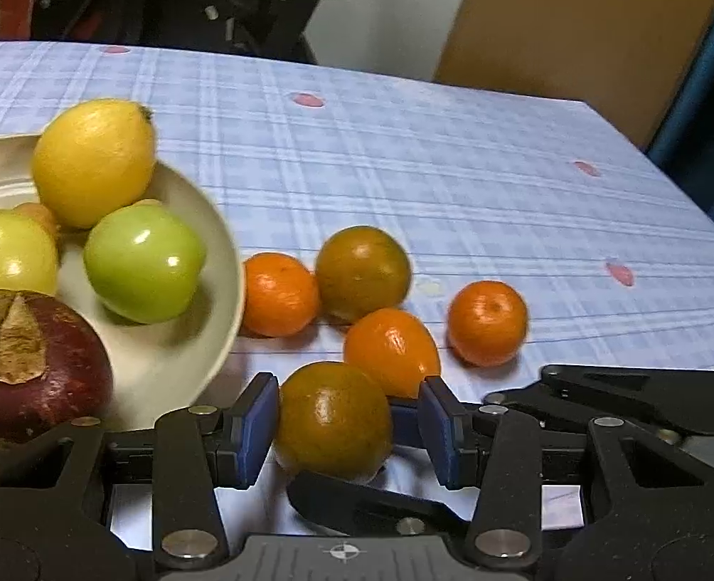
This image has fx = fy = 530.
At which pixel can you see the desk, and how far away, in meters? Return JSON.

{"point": [427, 164], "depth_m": 0.371}

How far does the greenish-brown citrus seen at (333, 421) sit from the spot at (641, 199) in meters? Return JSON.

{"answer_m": 0.427}

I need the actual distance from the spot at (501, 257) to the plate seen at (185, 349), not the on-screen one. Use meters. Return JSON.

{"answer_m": 0.196}

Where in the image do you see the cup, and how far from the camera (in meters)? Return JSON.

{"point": null, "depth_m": null}

